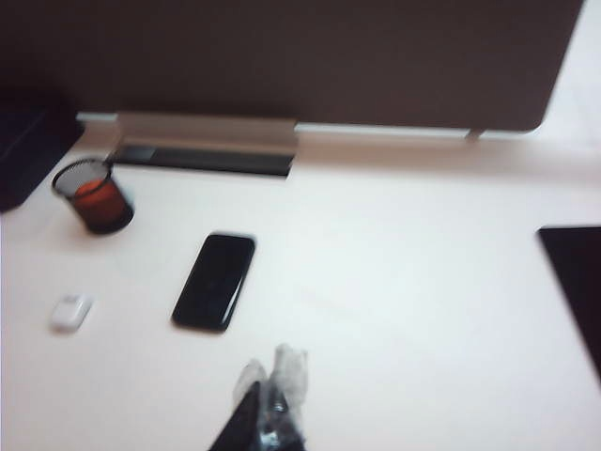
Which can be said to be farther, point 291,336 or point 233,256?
point 233,256

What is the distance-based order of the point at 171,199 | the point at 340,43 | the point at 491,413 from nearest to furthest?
the point at 491,413 < the point at 340,43 < the point at 171,199

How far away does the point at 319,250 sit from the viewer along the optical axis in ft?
2.105

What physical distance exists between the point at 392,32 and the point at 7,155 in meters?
0.669

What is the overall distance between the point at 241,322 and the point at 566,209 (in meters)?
0.511

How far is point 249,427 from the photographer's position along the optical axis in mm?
81

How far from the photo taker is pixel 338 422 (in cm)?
48.1

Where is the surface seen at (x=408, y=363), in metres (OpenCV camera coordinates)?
(0.124, 0.168, 0.517)

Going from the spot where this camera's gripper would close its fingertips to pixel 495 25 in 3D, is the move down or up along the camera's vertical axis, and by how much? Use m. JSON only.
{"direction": "up", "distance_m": 0.315}

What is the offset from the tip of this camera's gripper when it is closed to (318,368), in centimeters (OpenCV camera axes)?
(2.5, 14.0, 42.8)

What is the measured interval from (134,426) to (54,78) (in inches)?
27.13

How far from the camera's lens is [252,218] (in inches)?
27.50

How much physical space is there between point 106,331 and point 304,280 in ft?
0.917

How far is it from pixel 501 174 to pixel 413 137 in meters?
0.169

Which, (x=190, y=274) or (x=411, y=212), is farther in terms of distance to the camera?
(x=411, y=212)

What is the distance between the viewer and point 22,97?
33.58 inches

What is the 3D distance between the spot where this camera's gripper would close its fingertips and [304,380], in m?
0.446

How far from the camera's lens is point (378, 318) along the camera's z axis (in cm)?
56.0

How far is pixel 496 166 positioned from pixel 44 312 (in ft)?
2.426

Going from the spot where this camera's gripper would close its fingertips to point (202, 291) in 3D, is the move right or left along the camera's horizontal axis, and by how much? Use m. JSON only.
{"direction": "left", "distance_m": 0.136}

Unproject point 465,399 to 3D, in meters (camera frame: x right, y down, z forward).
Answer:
(0.180, 0.198, 0.484)

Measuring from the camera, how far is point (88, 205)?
664 millimetres

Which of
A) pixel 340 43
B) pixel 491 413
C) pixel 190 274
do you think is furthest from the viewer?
pixel 340 43

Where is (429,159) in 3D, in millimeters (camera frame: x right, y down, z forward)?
(217, -114, 752)

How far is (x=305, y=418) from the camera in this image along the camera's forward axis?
48.7cm

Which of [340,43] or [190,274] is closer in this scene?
[190,274]

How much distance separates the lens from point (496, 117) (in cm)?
71.8
